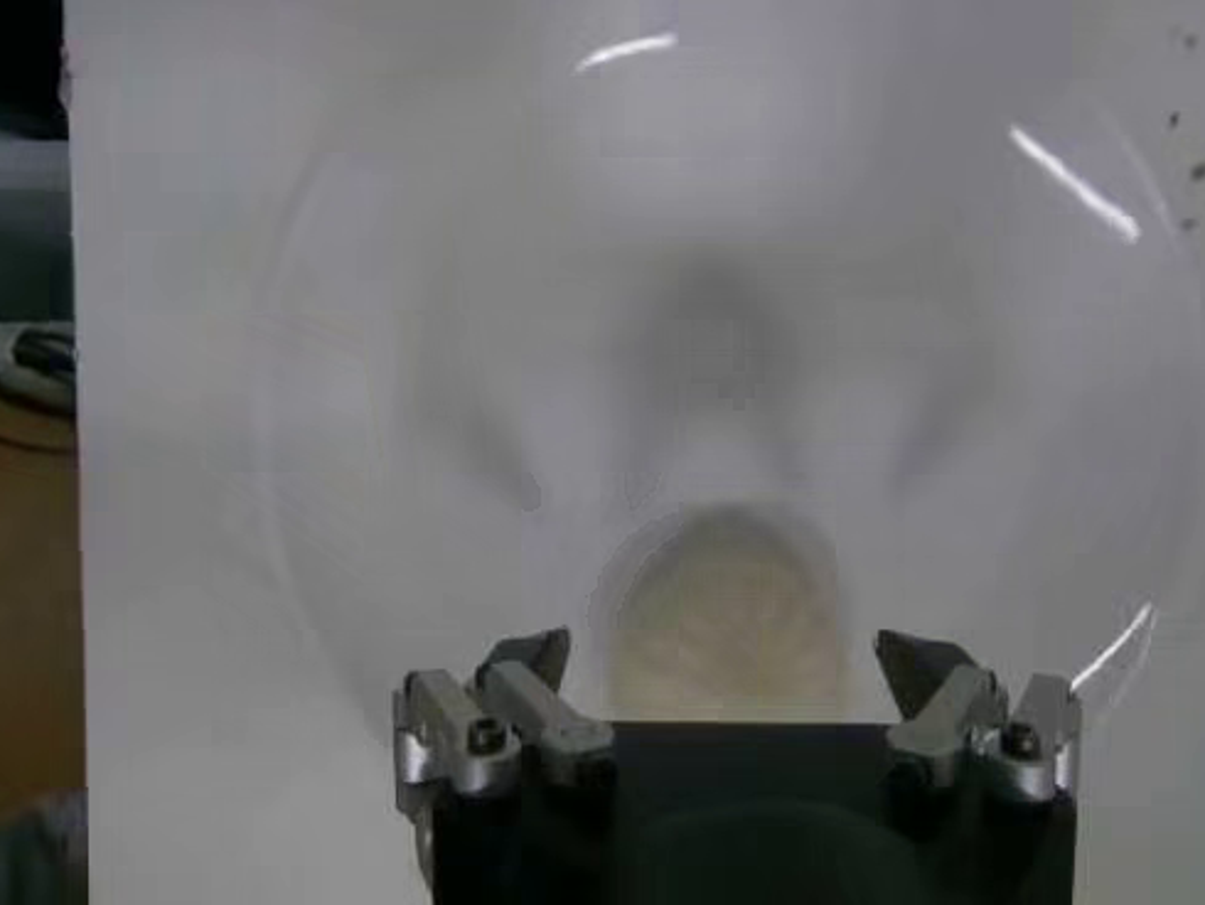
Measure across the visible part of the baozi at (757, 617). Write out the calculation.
Real size ≈ 7.9 cm
Edge pixels: (616, 617), (837, 617)
Size in pixels = 837 - 616 = 221 px
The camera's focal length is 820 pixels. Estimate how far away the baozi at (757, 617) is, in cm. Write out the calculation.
Depth = focal length × real size / size in pixels = 820 × 7.9 / 221 = 29.3 cm
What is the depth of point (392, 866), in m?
0.279
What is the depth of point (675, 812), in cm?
14.2
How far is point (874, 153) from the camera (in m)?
0.290
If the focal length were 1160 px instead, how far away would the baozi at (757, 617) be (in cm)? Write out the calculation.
Depth = focal length × real size / size in pixels = 1160 × 7.9 / 221 = 41.5 cm
